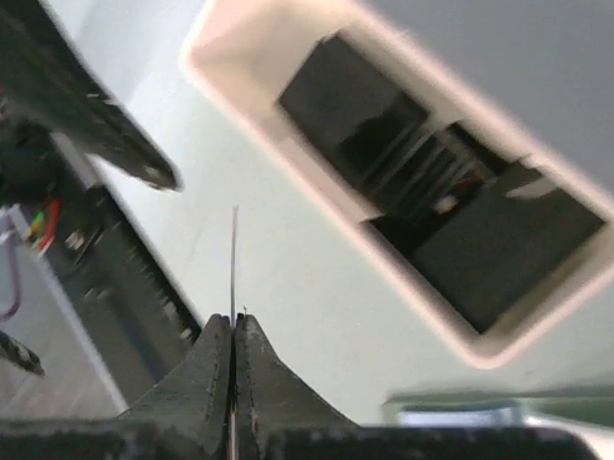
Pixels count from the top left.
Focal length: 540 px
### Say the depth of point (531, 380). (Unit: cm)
32.2 cm, roughly.

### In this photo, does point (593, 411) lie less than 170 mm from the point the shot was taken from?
No.

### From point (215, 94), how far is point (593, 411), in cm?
~27.9 cm

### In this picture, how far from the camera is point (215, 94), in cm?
I'd estimate 34.3 cm.

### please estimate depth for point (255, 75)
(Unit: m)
Approximately 0.395 m.

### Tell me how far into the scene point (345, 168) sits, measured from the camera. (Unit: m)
Point (345, 168) sits about 0.338 m away.

